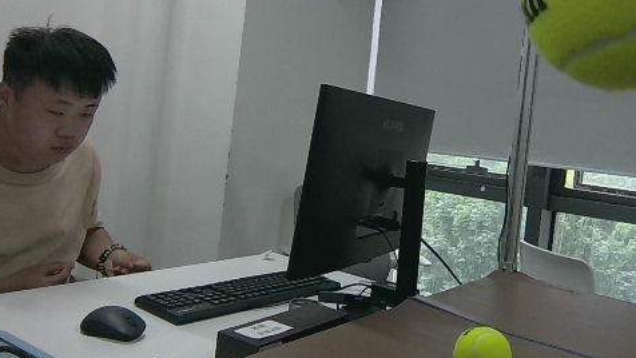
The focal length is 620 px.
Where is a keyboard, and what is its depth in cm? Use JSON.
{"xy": [241, 294], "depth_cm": 126.3}
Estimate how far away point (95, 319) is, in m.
1.02
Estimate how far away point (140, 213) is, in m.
2.37
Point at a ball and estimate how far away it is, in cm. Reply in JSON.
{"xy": [481, 351], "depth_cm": 71.9}
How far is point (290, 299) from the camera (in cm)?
131.6
